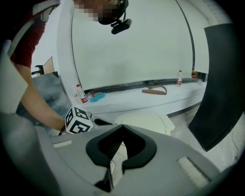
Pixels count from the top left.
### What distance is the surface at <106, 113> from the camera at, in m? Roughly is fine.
0.57 m

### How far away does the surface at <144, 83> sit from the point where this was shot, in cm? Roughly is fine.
74 cm

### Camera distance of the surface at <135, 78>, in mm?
622 mm

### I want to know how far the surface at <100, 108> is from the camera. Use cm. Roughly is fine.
54 cm

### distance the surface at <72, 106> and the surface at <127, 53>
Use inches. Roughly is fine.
24 in

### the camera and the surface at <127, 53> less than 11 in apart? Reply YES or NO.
NO

